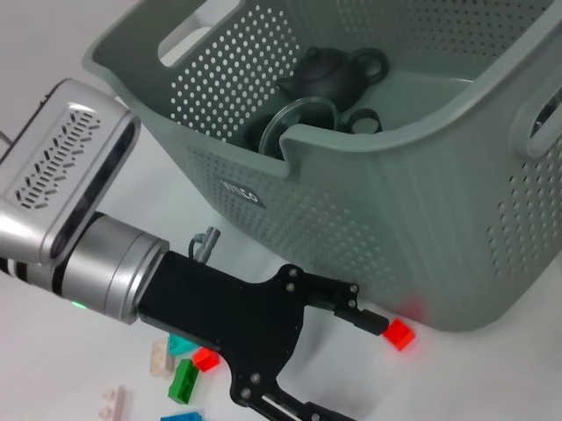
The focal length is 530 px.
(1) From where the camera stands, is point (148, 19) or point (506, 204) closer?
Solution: Point (506, 204).
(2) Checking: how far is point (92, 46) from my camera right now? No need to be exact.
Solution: 454 mm.
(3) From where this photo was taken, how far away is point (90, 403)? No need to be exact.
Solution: 459 mm.
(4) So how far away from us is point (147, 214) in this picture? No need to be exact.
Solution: 606 mm.
